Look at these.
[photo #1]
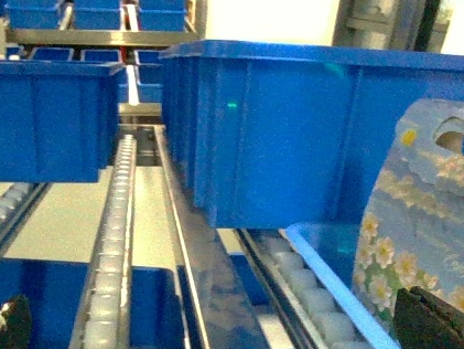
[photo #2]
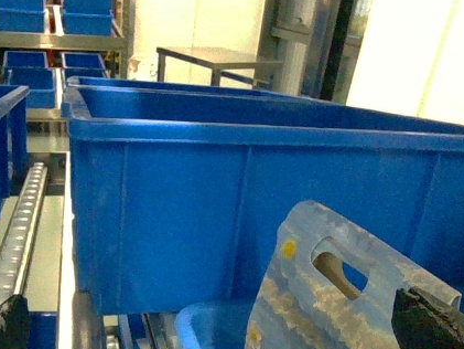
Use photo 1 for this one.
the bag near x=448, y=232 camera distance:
10.6 in.
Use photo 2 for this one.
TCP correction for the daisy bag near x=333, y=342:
Right 3.0 in, then down 4.4 in.
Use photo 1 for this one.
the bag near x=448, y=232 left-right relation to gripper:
Right.
